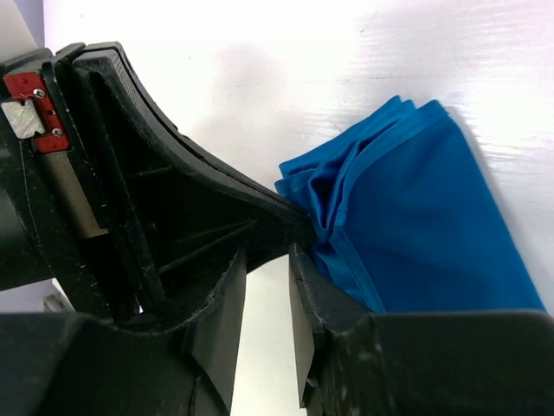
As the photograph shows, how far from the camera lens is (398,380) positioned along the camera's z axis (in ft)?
0.098

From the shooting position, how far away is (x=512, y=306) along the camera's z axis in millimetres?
140

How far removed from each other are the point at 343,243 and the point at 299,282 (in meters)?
0.070

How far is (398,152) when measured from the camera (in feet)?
0.517

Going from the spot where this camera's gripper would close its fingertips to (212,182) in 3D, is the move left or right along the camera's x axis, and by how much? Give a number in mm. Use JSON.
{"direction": "left", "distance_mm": 20}

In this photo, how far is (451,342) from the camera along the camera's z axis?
0.032m

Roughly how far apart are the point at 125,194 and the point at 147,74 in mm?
254

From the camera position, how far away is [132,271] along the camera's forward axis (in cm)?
12.2

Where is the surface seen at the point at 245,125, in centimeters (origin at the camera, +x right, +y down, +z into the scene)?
(-2.3, -6.0, 23.9)

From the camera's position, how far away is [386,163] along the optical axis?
16.0cm

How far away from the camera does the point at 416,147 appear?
6.10 inches

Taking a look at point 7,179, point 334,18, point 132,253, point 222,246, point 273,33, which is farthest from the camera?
point 273,33

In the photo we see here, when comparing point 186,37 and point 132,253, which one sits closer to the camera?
point 132,253

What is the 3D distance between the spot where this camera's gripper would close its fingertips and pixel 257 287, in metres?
0.100

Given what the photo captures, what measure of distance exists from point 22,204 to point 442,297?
6.53 inches

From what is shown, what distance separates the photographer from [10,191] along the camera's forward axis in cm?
9.3

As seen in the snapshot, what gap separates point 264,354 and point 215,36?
0.236m

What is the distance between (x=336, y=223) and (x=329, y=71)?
3.57 inches

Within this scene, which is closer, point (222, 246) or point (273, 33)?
point (222, 246)

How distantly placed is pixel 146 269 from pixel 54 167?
0.155ft

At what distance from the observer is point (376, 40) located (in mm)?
175

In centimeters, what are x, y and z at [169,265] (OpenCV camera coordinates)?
(-4.3, 2.2, 13.4)

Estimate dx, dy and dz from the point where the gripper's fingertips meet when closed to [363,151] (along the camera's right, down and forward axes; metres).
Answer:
(0.045, -0.047, 0.011)

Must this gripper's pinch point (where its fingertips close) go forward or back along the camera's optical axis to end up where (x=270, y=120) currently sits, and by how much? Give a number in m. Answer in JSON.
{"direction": "forward", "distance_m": 0.075}

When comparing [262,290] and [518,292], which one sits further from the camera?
[262,290]

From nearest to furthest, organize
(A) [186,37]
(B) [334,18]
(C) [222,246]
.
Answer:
(C) [222,246]
(B) [334,18]
(A) [186,37]

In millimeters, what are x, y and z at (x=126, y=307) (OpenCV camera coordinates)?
(-58, 37, 130)
